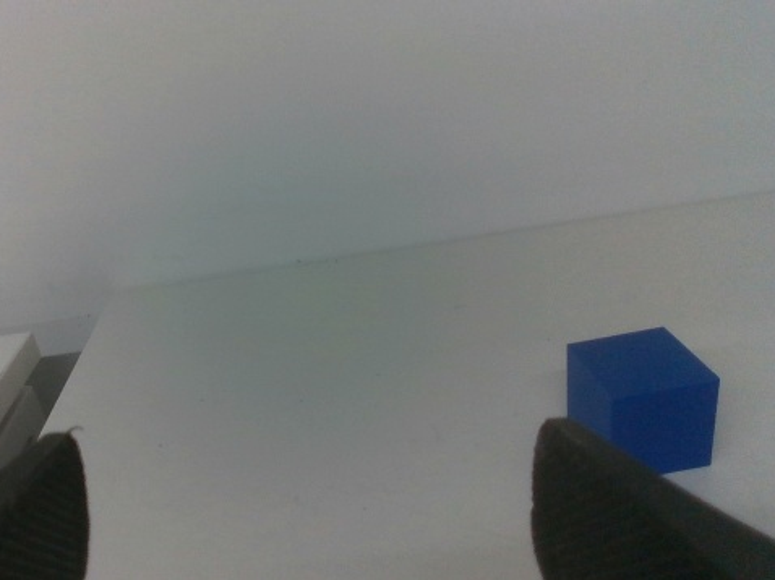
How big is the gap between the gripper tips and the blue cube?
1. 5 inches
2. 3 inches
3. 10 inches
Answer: 3
